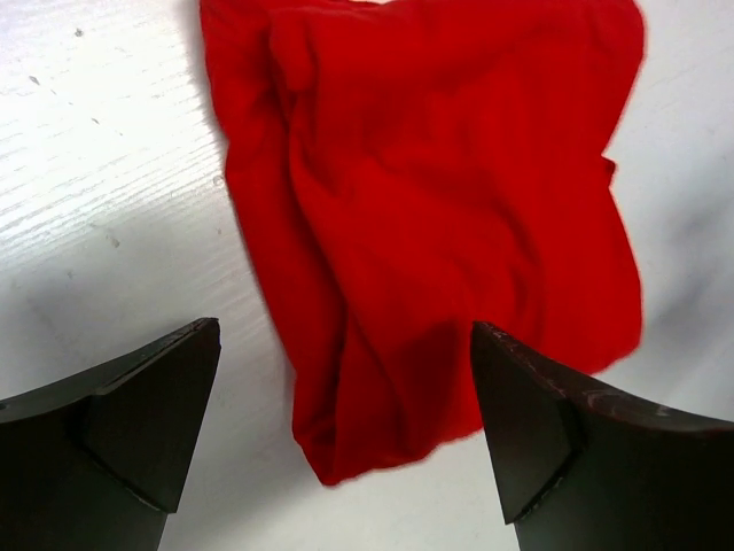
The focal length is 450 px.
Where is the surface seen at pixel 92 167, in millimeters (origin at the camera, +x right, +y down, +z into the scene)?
(-87, -37, 147)

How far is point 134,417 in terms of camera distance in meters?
0.10

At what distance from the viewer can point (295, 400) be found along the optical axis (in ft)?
0.58

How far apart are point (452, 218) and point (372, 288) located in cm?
4.1

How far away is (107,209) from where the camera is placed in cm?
15.0

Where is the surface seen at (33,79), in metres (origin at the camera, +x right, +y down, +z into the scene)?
(-0.099, -0.061, 0.136)

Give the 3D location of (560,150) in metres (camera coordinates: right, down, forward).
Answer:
(0.082, -0.052, 0.182)

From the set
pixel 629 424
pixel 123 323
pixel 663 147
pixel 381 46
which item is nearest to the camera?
pixel 629 424

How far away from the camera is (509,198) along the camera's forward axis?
0.550 ft

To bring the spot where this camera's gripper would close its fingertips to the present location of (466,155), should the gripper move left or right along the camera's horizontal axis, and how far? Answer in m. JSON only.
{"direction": "right", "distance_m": 0.044}

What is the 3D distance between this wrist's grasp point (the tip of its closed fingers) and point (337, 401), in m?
0.03

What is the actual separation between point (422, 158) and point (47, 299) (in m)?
0.13

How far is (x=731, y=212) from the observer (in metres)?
0.34

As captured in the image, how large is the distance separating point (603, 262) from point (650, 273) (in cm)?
13.9

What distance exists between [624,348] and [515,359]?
137 millimetres

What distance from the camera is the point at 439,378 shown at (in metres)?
0.16

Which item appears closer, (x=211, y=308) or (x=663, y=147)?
(x=211, y=308)

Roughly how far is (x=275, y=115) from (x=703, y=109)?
31.0 cm

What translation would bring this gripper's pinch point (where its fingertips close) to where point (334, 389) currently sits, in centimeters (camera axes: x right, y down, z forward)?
(-0.4, 2.5, 2.3)

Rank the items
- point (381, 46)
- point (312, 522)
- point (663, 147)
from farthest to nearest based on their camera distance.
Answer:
point (663, 147), point (312, 522), point (381, 46)

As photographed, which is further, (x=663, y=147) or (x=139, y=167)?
(x=663, y=147)

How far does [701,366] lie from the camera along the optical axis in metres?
0.35

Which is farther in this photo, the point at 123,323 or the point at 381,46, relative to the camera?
the point at 123,323

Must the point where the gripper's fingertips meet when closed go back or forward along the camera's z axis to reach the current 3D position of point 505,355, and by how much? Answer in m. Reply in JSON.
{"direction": "back", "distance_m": 0.036}

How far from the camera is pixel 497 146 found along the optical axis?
0.16 metres

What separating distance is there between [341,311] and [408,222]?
41mm

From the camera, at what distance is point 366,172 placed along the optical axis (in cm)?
15.4
